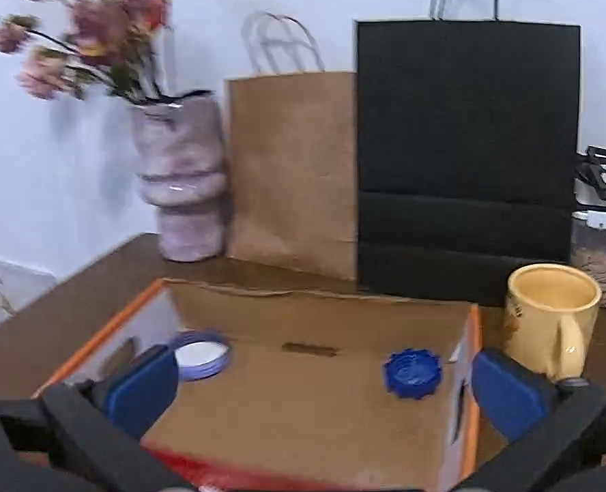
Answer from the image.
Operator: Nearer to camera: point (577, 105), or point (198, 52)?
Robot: point (577, 105)
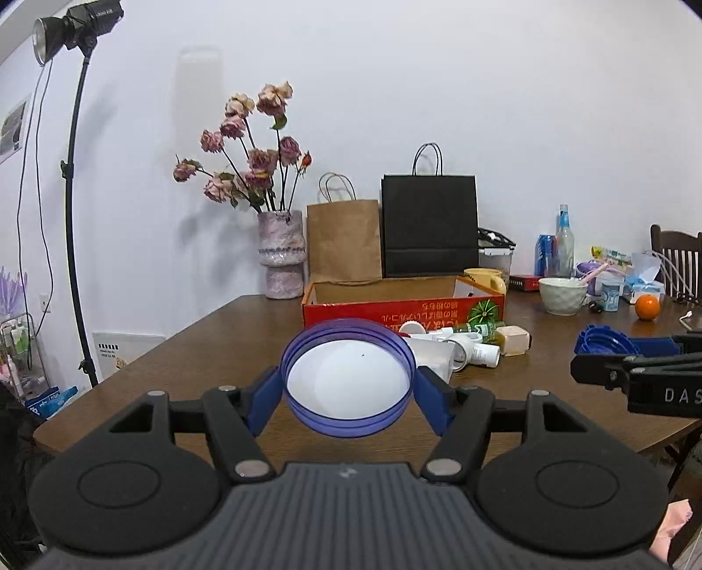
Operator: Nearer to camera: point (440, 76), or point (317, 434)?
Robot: point (317, 434)
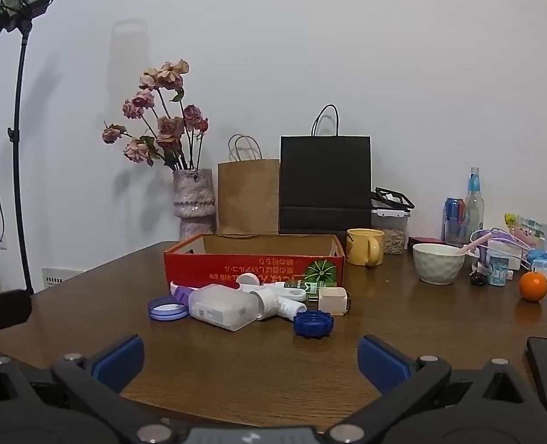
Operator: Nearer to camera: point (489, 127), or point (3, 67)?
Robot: point (489, 127)
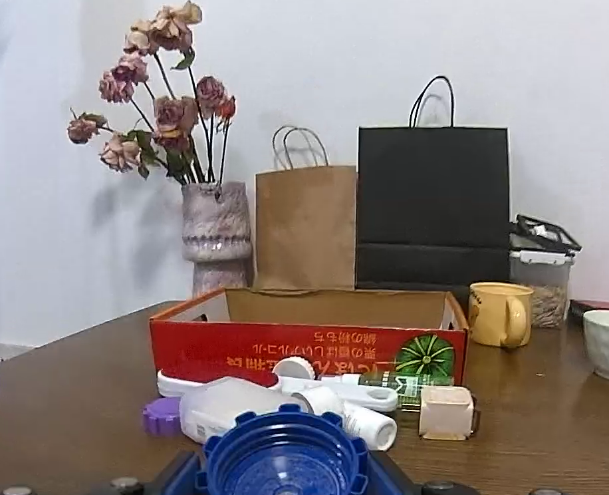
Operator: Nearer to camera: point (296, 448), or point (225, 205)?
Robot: point (296, 448)
